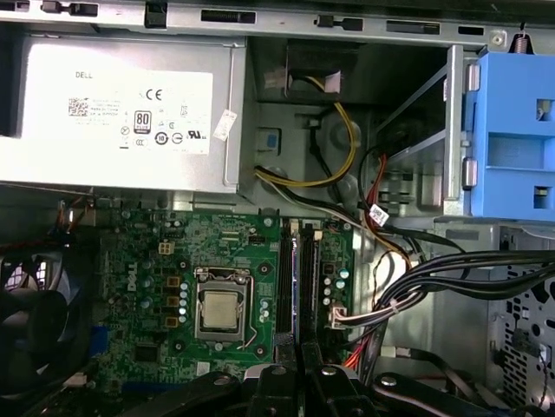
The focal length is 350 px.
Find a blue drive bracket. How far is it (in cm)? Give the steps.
Position in the image: (513, 143)
Endpoints: (512, 54), (512, 219)
Span in the image = 219 - 54 = 165 px
Real span ≈ 8.0 cm
Distance = focal length · real span / span in the image = 350 · 8.0 / 165 = 17.0 cm
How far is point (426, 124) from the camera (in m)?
0.216
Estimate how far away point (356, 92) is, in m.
0.273
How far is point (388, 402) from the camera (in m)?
0.095
